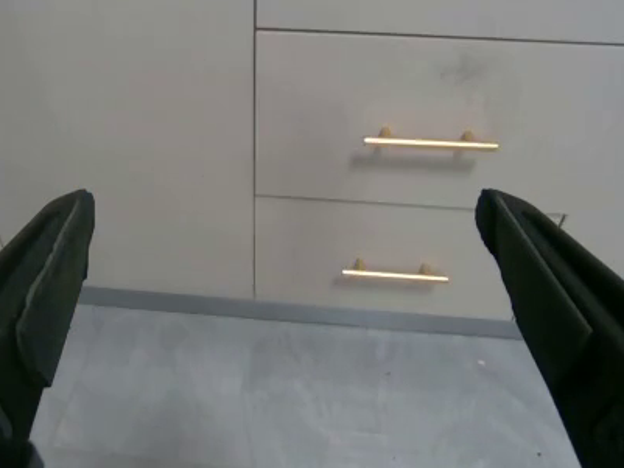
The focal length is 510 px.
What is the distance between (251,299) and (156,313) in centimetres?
17.0

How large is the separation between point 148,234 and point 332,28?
41.6 cm

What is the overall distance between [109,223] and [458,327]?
2.031 ft

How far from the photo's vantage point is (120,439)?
28.39 inches

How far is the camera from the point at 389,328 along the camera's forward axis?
36.24 inches

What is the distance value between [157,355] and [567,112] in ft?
2.217

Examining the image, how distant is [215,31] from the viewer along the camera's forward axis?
54.5 cm

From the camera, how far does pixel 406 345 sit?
0.893 metres

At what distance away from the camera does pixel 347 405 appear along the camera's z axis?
80.5cm

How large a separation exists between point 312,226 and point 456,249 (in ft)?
0.720

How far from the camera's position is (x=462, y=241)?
2.554ft

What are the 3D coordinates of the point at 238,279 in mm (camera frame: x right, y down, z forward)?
(-125, 75, 844)

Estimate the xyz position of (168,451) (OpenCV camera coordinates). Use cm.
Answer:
(-20.7, 31.1, 71.8)

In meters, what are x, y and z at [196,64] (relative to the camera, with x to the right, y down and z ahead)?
(-0.135, -0.197, 0.571)

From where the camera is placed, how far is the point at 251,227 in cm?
75.8

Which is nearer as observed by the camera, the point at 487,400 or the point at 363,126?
the point at 363,126

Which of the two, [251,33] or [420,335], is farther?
[420,335]

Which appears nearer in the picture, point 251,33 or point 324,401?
point 251,33

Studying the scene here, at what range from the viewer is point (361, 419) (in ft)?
2.597

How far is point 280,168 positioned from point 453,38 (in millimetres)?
259

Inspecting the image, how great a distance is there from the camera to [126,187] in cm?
70.1
